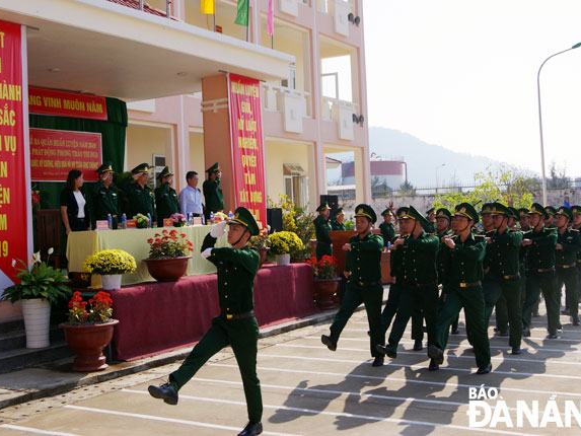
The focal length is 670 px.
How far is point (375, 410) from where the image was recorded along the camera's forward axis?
6.33m

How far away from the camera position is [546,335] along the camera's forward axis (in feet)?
33.5

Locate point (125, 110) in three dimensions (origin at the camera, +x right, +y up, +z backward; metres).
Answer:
(-3.77, 2.46, -15.22)

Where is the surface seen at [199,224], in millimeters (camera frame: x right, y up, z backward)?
(-1521, -110, -11139)

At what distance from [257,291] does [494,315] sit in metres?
4.43

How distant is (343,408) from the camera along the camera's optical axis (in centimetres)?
647

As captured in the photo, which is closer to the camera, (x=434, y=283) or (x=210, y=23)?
(x=434, y=283)

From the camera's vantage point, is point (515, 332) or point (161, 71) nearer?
point (515, 332)

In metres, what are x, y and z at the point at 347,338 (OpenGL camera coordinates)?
(0.88, -1.86, -10.37)

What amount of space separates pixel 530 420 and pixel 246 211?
10.1 ft

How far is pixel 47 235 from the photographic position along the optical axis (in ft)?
38.3

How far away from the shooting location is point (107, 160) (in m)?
14.7

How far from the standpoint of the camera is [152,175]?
60.8ft

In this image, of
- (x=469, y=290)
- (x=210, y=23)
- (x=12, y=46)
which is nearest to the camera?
(x=469, y=290)

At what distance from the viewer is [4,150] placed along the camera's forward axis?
29.6 ft

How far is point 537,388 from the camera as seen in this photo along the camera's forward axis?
6897 millimetres

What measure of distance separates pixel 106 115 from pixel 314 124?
9.39 m

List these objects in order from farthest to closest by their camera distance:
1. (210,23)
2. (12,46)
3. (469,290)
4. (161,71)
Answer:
(210,23) → (161,71) → (12,46) → (469,290)

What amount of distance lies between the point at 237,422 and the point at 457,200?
16.3m

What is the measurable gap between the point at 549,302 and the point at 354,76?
16.6 meters

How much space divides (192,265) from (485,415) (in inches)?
225

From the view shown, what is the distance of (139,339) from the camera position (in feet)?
29.1

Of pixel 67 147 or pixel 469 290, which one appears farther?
pixel 67 147
